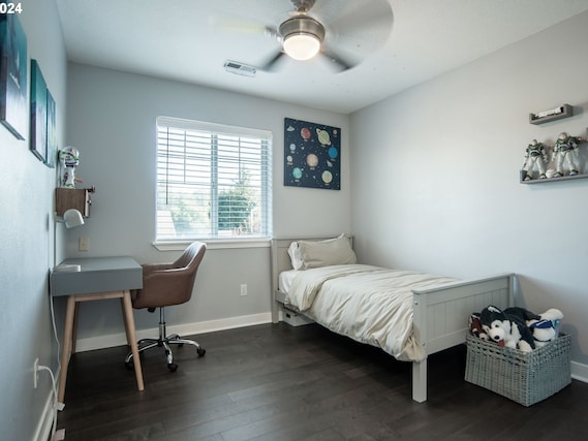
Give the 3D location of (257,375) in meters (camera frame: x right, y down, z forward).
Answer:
(-0.26, 1.14, 2.53)

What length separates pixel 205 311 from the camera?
11.8ft

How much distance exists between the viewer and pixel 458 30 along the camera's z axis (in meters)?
2.54

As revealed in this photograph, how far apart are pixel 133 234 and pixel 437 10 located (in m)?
3.11

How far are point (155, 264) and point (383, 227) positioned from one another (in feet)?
8.24

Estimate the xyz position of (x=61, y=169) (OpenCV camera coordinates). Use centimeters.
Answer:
(-171, -37, 258)

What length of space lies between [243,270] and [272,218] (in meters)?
0.67

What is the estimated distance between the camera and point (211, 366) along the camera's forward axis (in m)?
2.71

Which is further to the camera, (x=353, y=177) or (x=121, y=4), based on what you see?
(x=353, y=177)

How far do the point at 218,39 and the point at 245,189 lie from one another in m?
1.60

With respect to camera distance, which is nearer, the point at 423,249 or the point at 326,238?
the point at 423,249

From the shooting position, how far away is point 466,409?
202 cm

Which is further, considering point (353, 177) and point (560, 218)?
point (353, 177)

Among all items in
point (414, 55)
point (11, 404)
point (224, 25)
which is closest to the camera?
point (11, 404)

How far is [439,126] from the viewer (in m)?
3.37

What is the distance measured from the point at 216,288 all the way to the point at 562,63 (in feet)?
11.7

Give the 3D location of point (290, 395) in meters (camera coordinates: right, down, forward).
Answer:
(-0.02, 1.14, 2.23)

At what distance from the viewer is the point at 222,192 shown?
3.77 metres

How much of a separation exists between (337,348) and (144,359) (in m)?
1.63

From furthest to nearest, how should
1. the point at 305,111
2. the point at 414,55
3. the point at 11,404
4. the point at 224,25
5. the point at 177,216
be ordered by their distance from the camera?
1. the point at 305,111
2. the point at 177,216
3. the point at 414,55
4. the point at 224,25
5. the point at 11,404

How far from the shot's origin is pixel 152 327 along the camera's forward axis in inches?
132

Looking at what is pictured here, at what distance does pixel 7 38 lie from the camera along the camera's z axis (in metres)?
1.16

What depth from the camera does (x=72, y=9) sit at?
2.39 meters
